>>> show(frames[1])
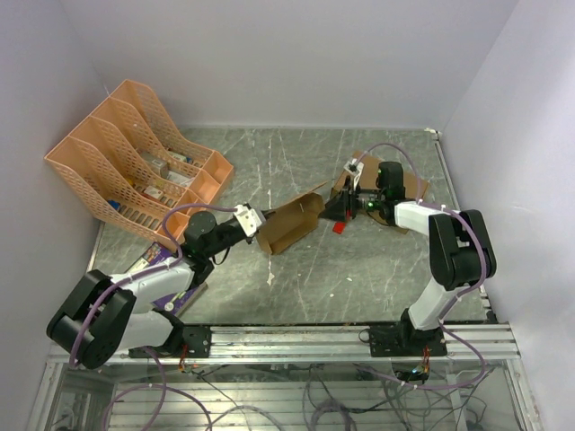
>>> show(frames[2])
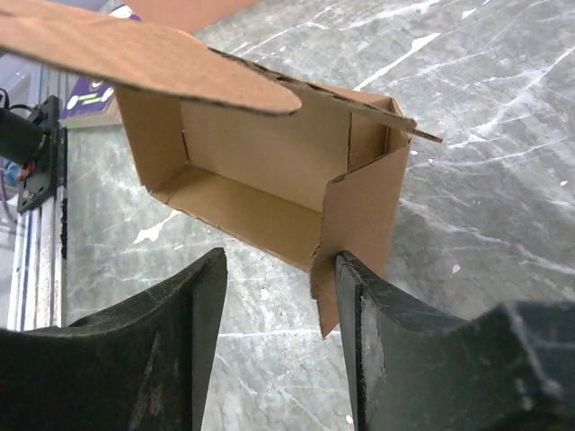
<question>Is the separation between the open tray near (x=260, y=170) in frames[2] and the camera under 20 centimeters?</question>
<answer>No</answer>
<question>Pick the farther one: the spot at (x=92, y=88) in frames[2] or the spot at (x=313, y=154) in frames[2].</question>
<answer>The spot at (x=92, y=88) in frames[2]</answer>
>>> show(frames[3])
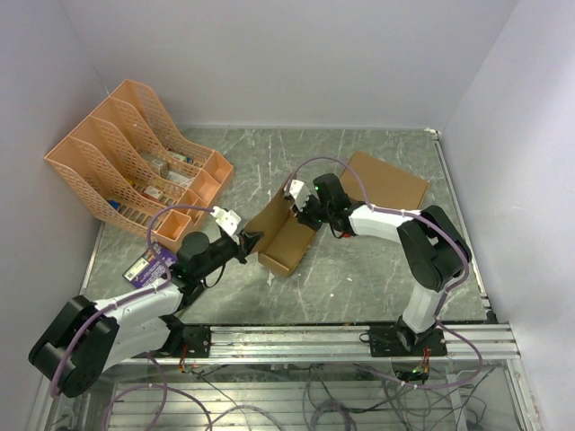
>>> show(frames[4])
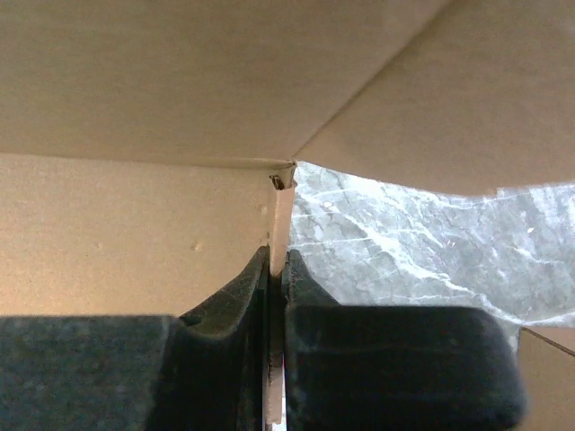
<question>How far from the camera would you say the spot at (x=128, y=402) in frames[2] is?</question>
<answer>6.2 centimeters</answer>
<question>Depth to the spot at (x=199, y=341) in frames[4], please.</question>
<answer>3.8 centimeters</answer>
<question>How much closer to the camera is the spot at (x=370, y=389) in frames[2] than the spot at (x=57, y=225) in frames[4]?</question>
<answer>7.8 centimeters</answer>
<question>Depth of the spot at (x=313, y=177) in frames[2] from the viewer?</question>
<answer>22.8 centimeters</answer>
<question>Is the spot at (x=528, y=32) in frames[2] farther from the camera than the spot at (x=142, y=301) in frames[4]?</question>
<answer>Yes</answer>
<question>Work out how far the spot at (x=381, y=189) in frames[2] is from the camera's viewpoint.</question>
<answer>14.8 centimeters</answer>
